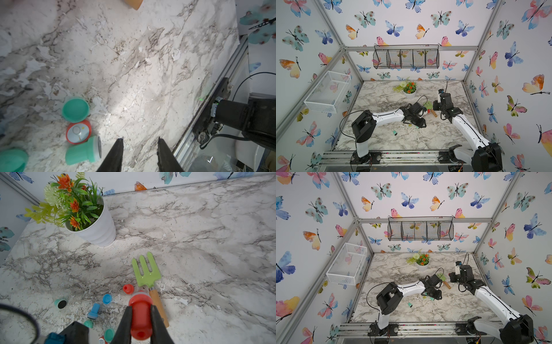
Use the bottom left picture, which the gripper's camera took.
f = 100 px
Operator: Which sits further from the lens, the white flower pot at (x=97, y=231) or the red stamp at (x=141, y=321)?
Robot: the white flower pot
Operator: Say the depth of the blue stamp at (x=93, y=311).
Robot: roughly 26.4cm
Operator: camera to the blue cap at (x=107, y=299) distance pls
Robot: roughly 28.0cm
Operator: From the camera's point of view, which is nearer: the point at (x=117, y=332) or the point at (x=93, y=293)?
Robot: the point at (x=117, y=332)
